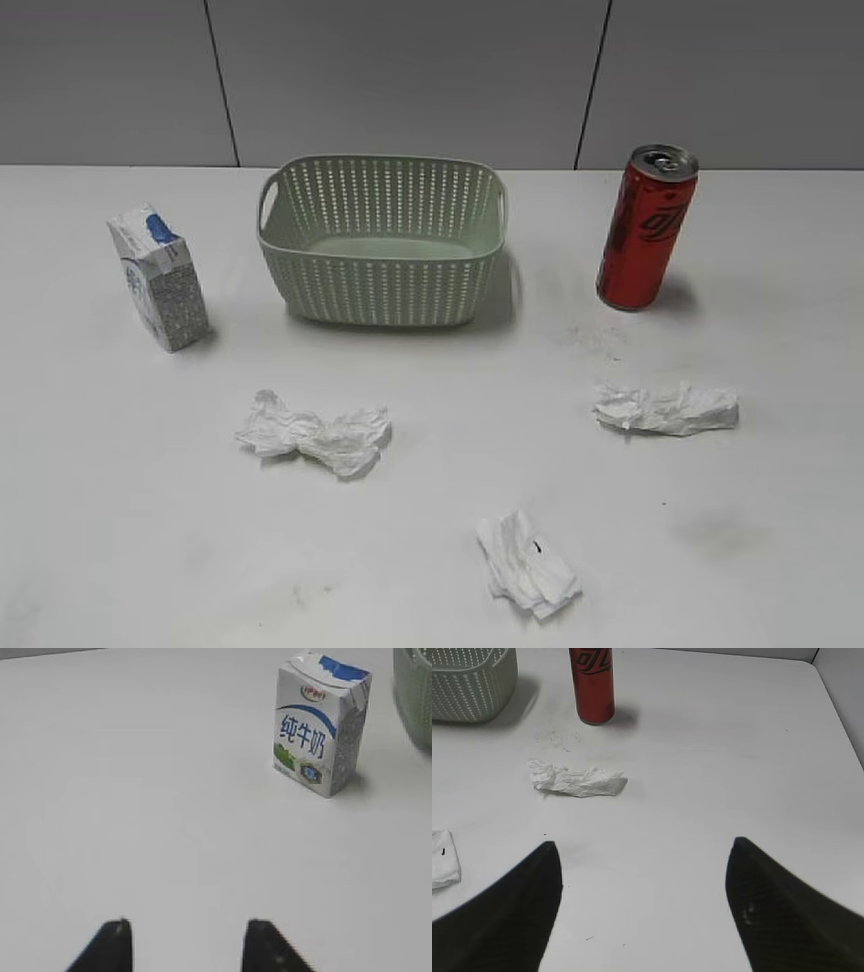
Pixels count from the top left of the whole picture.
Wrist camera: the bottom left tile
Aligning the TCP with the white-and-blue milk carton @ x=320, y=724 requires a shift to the right.
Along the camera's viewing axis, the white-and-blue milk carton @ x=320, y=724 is 42.4 cm out.
